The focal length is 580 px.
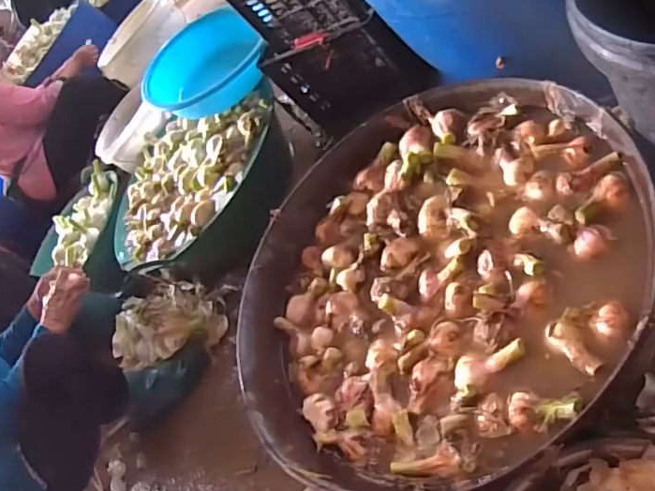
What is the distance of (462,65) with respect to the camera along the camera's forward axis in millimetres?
939

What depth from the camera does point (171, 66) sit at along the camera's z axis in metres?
1.404

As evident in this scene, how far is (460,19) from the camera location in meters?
0.795

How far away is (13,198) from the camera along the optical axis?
7.097 ft
